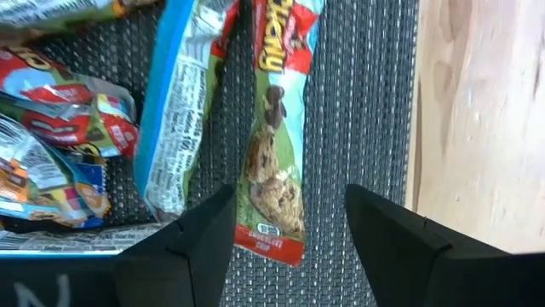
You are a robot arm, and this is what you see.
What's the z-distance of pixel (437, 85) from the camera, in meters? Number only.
0.137

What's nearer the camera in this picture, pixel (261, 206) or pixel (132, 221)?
pixel (261, 206)

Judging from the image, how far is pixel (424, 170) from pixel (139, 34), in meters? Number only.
0.161

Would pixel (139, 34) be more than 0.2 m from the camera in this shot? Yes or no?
No.

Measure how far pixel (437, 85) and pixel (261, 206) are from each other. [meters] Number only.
0.105

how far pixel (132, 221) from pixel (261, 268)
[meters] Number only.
0.076

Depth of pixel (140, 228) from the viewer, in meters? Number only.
0.140

